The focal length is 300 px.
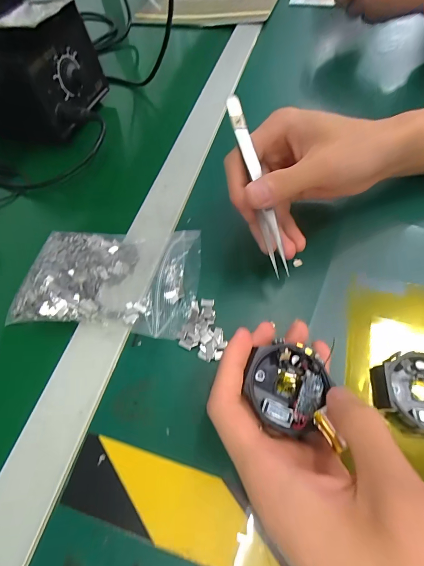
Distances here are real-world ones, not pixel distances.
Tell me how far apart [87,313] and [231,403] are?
0.425ft

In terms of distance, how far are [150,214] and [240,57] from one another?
1.093 feet

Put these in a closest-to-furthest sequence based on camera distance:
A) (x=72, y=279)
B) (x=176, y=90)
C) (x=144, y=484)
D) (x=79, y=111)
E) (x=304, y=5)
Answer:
(x=144, y=484), (x=72, y=279), (x=79, y=111), (x=304, y=5), (x=176, y=90)

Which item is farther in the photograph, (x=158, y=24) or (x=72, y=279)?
(x=158, y=24)

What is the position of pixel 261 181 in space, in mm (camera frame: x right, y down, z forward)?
(32, -67, 206)

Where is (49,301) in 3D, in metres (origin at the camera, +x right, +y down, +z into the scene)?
(-0.119, 0.014, 0.216)

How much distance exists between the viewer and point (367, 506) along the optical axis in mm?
113

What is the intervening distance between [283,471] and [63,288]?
0.610 feet

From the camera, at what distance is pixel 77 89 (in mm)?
362

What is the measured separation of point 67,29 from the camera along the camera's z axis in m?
0.321

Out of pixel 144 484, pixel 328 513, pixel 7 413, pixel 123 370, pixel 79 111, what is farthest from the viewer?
pixel 7 413

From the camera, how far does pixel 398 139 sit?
22.6 centimetres

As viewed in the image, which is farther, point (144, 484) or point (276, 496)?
point (144, 484)

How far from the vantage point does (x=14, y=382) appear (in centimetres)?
50.1

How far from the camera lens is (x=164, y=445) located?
18.2cm

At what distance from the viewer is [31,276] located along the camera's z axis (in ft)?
0.752

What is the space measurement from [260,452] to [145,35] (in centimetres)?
68.6

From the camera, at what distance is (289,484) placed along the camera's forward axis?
12.0cm

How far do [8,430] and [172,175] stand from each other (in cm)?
48.4

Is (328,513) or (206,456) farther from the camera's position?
(206,456)

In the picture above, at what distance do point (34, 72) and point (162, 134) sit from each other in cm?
40.0

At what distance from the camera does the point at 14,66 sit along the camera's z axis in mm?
296

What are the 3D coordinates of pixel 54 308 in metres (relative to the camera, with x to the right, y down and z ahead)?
(-0.115, 0.019, 0.216)
